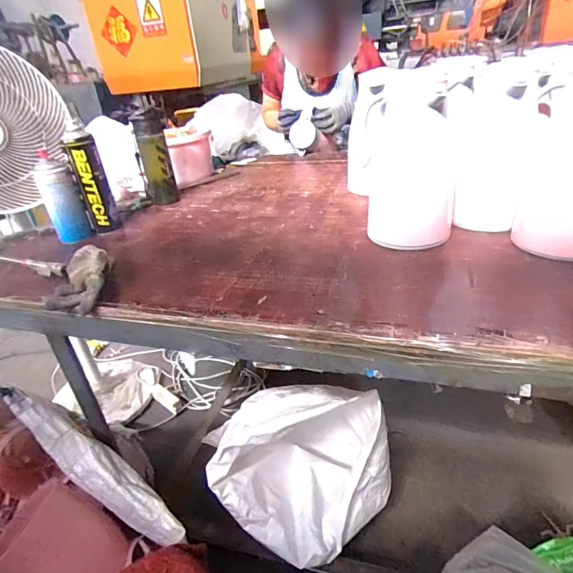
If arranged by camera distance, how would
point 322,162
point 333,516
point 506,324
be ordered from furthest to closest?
point 322,162
point 333,516
point 506,324

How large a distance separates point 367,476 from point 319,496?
0.17 m

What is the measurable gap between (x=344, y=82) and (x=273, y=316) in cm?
122.9

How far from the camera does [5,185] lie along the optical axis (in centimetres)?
92.4

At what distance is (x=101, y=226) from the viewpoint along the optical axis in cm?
85.6

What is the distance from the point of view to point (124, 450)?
3.022 ft

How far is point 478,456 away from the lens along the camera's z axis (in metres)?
1.06

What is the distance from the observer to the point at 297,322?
49.2 centimetres

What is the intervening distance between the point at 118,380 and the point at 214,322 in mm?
1066

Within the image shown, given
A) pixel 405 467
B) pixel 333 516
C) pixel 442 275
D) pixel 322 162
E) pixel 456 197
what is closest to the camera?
pixel 442 275

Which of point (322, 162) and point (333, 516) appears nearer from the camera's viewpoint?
point (333, 516)

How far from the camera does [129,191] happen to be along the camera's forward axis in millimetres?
1035

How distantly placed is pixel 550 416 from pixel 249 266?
1.06m

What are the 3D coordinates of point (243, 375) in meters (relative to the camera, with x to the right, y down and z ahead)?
(-0.151, 0.314, 1.375)

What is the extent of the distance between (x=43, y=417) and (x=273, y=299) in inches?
18.63

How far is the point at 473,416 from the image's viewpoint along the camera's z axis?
1.09m

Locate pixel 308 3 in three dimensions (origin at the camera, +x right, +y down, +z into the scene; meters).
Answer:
(0.074, -0.943, 1.295)

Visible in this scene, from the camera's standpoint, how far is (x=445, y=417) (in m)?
1.10

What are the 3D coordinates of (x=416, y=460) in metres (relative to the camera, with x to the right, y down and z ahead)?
(0.364, 0.485, 1.083)

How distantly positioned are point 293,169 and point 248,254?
0.61m

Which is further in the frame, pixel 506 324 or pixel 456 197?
pixel 456 197

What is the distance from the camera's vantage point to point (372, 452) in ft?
2.54

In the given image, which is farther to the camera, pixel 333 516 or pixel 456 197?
pixel 333 516
